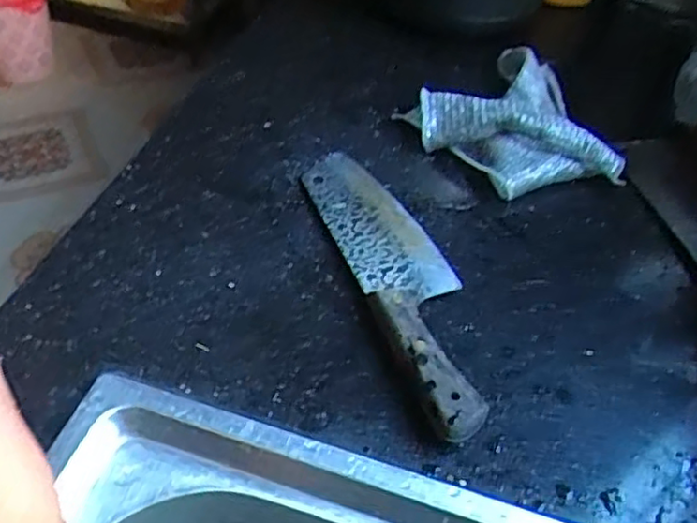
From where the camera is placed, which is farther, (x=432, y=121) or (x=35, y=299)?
(x=432, y=121)

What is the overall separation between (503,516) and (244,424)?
0.543 ft

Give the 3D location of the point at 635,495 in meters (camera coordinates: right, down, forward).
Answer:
(0.178, 0.145, 0.405)

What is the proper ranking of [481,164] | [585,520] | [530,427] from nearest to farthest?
[585,520] → [530,427] → [481,164]

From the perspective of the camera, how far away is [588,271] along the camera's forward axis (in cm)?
53.7

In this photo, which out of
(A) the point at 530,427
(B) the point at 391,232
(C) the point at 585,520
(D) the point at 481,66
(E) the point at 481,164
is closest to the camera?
(C) the point at 585,520

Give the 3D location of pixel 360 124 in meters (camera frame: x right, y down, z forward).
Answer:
(0.012, -0.136, 0.650)

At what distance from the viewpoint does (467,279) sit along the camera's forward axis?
1.722 ft

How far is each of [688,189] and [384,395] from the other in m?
0.432

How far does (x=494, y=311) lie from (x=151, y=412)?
261 millimetres

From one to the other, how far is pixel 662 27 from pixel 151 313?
63.9cm

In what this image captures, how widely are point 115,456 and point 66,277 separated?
5.70 inches

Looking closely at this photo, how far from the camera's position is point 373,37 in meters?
0.846

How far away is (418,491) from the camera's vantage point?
39.2 cm

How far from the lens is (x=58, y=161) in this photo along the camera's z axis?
1709mm

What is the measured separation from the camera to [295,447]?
1.328 feet

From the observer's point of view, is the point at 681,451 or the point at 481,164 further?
the point at 481,164

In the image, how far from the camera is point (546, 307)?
50.9cm

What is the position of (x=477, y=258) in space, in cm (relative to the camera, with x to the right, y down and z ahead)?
(10.7, -0.3, 54.1)

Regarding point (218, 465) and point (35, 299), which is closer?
point (218, 465)

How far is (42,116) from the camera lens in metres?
1.782

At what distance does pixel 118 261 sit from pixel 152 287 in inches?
1.49

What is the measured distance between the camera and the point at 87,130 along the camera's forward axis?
174.9 cm
